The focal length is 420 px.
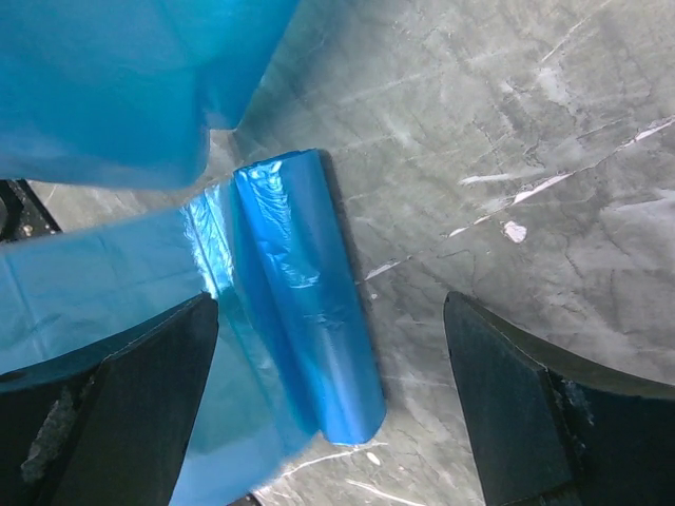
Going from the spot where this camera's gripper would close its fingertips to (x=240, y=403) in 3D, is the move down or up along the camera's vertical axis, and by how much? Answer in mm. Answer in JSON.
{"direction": "down", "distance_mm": 40}

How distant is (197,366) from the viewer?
12.9 centimetres

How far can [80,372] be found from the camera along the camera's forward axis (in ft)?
0.25

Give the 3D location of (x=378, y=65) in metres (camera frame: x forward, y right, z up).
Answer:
(0.130, 0.010, 0.058)

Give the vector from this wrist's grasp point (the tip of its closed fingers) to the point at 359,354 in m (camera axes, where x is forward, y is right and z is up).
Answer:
(0.015, 0.011, -0.023)

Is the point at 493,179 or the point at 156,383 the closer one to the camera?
the point at 156,383

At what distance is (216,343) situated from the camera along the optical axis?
0.505 feet

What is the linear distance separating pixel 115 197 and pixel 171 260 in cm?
10.2

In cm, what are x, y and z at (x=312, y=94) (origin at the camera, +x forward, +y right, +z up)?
(14.5, -1.1, 5.5)

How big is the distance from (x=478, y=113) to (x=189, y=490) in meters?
0.16

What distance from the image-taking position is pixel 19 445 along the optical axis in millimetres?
61

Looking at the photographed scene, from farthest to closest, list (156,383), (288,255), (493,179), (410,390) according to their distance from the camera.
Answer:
1. (410,390)
2. (288,255)
3. (493,179)
4. (156,383)

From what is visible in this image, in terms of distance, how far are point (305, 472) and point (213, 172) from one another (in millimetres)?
183

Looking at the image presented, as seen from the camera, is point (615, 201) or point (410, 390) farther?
point (410, 390)

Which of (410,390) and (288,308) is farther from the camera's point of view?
(410,390)

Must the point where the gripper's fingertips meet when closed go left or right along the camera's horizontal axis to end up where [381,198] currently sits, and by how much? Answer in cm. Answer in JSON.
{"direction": "right", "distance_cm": 1.8}

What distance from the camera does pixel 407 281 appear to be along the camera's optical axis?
0.513 feet

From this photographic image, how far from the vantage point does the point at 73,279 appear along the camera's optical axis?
5.51 inches

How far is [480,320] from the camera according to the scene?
0.373 feet

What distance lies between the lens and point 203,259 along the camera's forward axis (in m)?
0.16

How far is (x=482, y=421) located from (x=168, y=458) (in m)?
0.08

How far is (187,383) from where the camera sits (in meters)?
0.12

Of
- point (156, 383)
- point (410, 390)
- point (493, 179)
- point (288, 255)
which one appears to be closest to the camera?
point (156, 383)

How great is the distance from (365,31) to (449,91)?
0.03m

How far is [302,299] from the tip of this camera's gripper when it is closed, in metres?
0.01

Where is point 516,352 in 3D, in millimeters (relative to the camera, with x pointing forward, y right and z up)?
(91, 38, -22)

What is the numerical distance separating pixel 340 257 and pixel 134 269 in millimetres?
76
